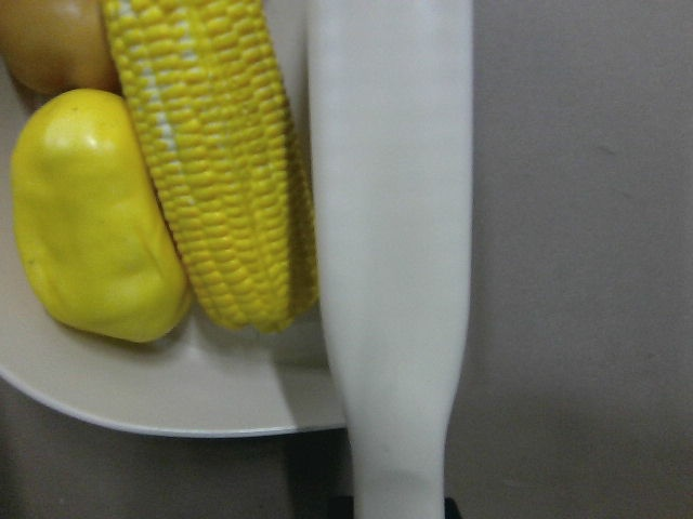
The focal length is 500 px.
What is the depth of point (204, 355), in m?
0.222
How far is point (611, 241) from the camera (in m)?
0.217
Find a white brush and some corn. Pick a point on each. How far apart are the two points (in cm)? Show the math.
White brush: at (388, 62), depth: about 10.4 cm
Corn: at (196, 62), depth: about 14.4 cm
Difference across the image: about 5.4 cm
Depth difference = 14.4 - 10.4 = 4.0 cm
Straight-line distance = sqrt(difference across the image^2 + depth difference^2) = sqrt(5.4^2 + 4.0^2) = 6.7 cm
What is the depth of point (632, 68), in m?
0.204
